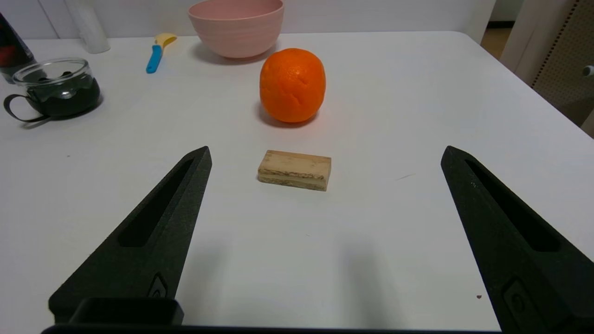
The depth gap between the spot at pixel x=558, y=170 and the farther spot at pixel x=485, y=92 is 4.5 inches.
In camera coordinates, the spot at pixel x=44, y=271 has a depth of 8.5 inches.
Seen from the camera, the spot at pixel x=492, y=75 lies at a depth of 17.1 inches.
